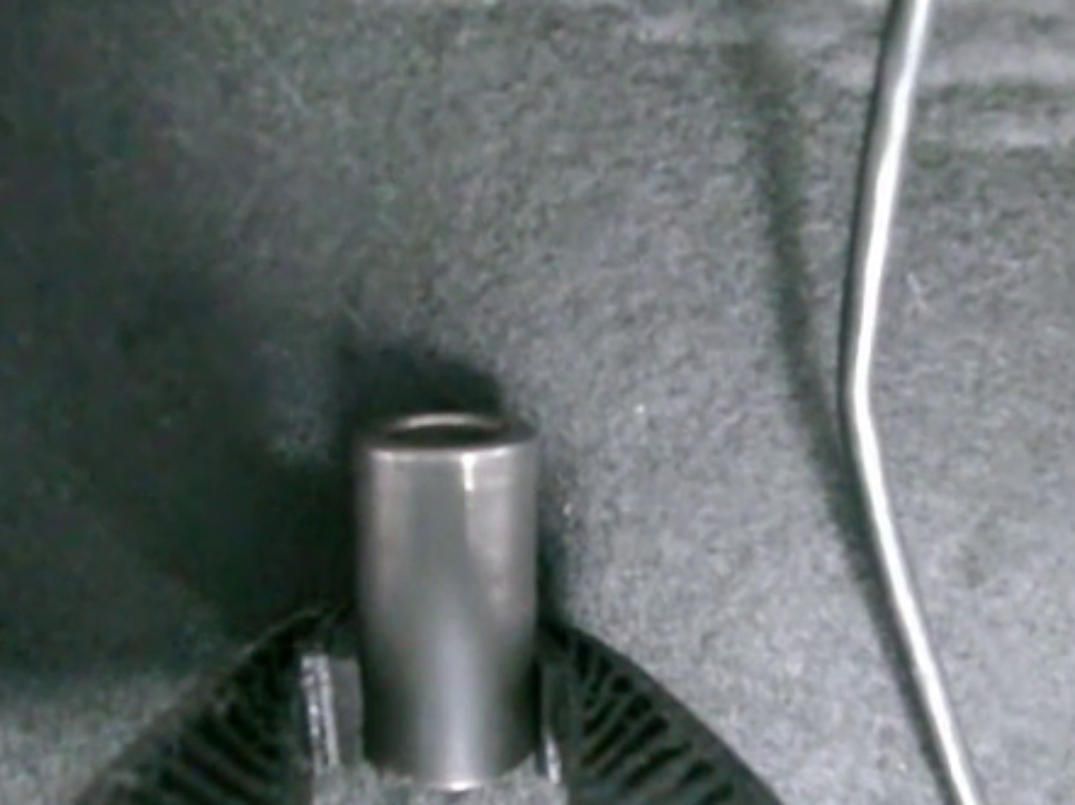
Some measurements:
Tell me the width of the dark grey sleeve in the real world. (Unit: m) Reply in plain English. Roughly 0.02m.
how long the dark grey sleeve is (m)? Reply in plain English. close to 0.04m
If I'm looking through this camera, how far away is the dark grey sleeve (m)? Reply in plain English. Estimated at 0.11m.
